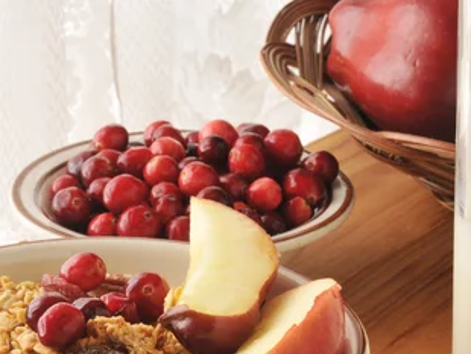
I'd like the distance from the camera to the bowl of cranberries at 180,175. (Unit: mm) The camera is 742 mm from the bowl of cranberries at 180,175.
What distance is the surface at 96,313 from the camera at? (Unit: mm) The camera is 589 mm from the surface at 96,313.
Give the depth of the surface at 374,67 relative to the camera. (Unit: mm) Depth: 764 mm.
